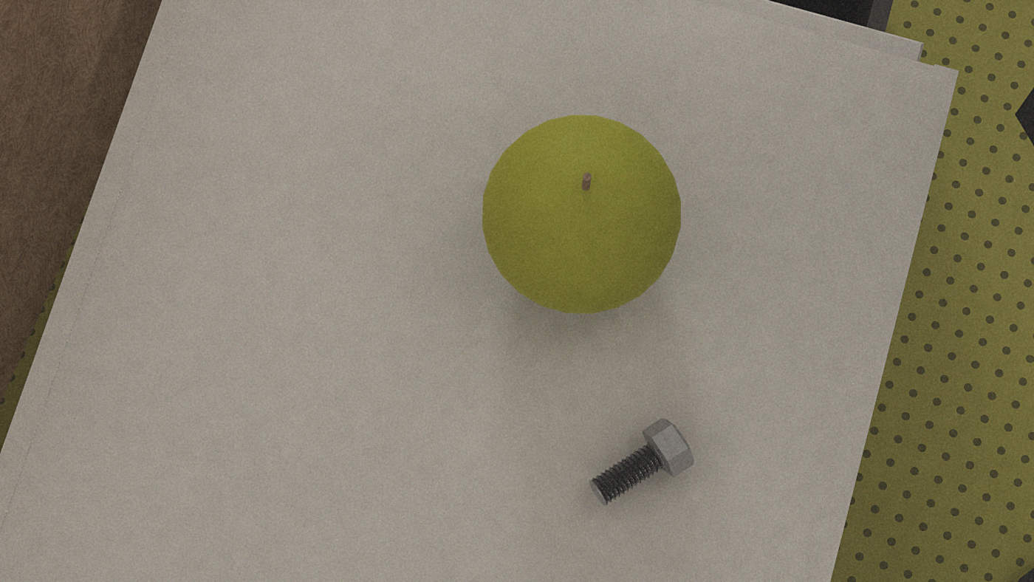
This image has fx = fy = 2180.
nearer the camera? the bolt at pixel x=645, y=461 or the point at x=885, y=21 bolt at pixel x=645, y=461
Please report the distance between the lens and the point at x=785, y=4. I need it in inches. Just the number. 40.1
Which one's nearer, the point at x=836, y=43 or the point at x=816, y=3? point at x=836, y=43
